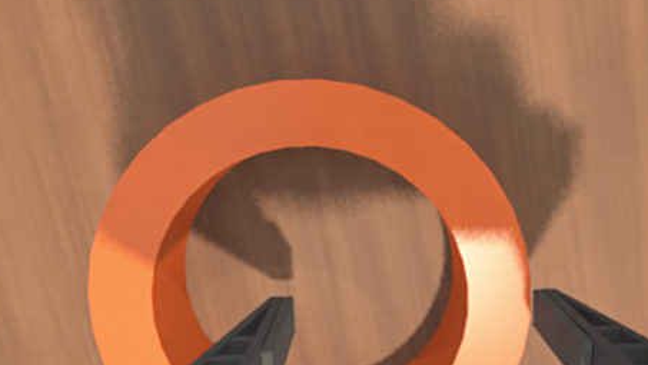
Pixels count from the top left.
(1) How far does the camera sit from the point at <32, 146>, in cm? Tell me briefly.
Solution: Its depth is about 15.4 centimetres.
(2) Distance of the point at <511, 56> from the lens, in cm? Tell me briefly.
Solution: It's about 14.0 centimetres away.
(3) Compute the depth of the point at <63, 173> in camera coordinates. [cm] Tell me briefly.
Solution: The point at <63, 173> sits about 15.5 centimetres away.
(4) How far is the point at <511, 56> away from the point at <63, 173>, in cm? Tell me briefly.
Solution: I'd say 12.5 centimetres.
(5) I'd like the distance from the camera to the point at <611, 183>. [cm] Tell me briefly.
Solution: Approximately 14.3 centimetres.
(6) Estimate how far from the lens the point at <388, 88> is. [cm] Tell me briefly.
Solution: 14.4 centimetres, roughly.
